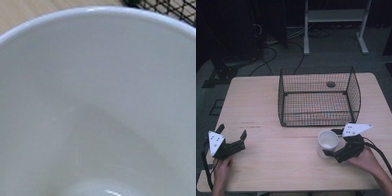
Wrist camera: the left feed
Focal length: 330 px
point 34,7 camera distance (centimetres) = 29.3
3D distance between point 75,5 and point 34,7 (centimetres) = 3.7
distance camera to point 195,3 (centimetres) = 28.9
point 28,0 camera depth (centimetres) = 30.0
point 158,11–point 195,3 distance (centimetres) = 3.4
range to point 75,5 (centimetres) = 29.3
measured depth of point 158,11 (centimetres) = 28.1
